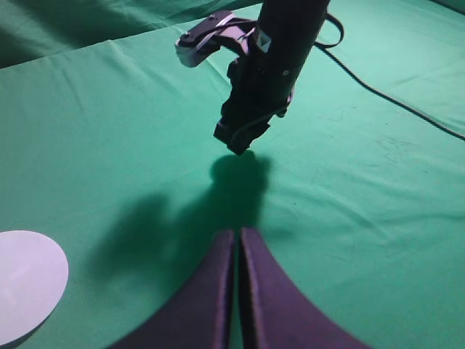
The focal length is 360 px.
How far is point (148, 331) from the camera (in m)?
0.06
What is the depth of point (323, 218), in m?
0.41
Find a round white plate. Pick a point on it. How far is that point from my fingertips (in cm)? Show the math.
Where the fingertips would meet: pixel (239, 256), depth ≈ 12.0 cm
Round white plate: pixel (33, 259), depth ≈ 36.5 cm
Ahead = object depth - fingertip depth = 36.5 - 12.0 = 24.5 cm
Right of the fingertips ≈ -20.4 cm
Down from the fingertips ≈ 6.7 cm
Total distance = sqrt(ahead^2 + right^2 + down^2) = sqrt(24.5^2 + (-20.4)^2 + 6.7^2) = 32.6 cm
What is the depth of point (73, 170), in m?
0.45
